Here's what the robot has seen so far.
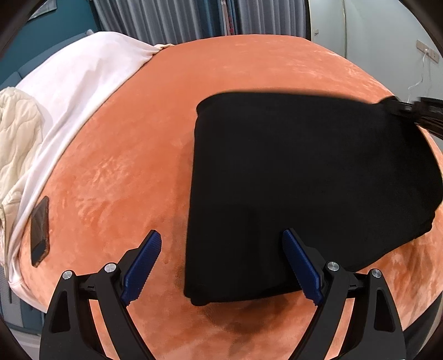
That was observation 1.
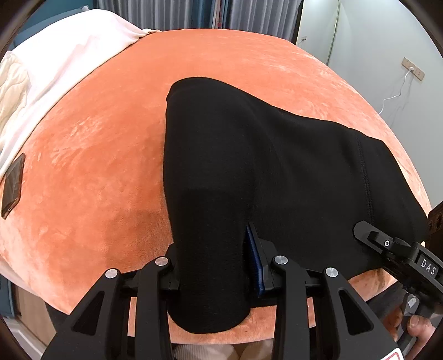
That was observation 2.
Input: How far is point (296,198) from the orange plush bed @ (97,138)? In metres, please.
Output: roughly 0.312 meters
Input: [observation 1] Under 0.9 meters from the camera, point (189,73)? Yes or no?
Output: yes
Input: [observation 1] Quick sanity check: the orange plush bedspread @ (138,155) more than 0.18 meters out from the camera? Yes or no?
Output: yes
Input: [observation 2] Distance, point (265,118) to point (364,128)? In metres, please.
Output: About 0.349 meters.
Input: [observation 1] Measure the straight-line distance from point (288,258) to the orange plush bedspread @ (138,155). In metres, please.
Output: Roughly 0.273 meters.
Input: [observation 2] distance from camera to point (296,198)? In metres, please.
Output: 0.168 meters, roughly.
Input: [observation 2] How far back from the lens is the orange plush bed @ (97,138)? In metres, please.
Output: About 0.226 meters.
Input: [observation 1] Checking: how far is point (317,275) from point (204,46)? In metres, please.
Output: It comes to 1.125 meters.
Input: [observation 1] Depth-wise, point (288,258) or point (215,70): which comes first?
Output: Point (288,258), I think.
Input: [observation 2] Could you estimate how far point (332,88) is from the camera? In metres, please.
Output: Estimated at 0.421 meters.
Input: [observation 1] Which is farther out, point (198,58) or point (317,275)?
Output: Point (198,58), by depth.
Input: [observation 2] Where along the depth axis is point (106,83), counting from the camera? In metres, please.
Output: Around 0.331 meters.
